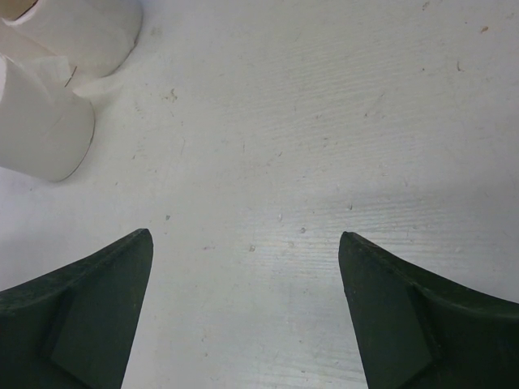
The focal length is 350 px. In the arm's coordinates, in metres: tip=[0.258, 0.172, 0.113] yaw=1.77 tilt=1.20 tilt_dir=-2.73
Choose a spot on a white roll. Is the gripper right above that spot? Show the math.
White roll: pixel (19, 125)
Spot straight below the gripper: (326, 259)
Error right in the picture ~ -0.274 m
Error up in the picture ~ 0.136 m
Picture right, in the arm's axes = (cos(yaw), sin(yaw)) = (cos(1.77), sin(1.77)) = (-0.198, 0.980)
Picture up, in the arm's axes = (-sin(yaw), cos(yaw)) = (-0.980, -0.198)
Move = error right * picture right + error up * picture up = -0.274 * (-0.198, 0.980) + 0.136 * (-0.980, -0.198) = (-0.079, -0.295) m
Target = tip + move = (0.258, 0.172) + (-0.079, -0.295) = (0.179, -0.123) m
Distance to move = sqrt((-0.079)**2 + (-0.295)**2) = 0.305 m
Lined up (within 0.02 m)? 0.305 >= 0.02, so no
